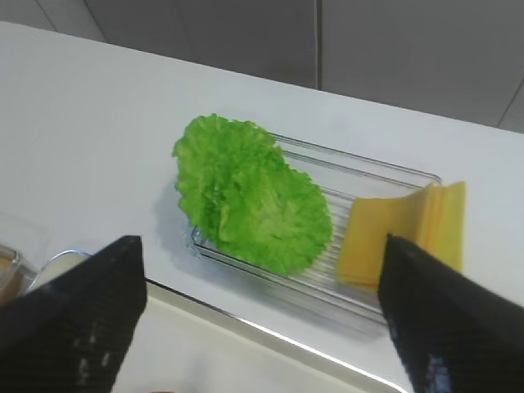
Question: Estimate how far from the lens the lettuce is. Give it in inches. Answer in a sentence.
Answer: From the viewpoint of this photo, the lettuce is 14.9 inches away.

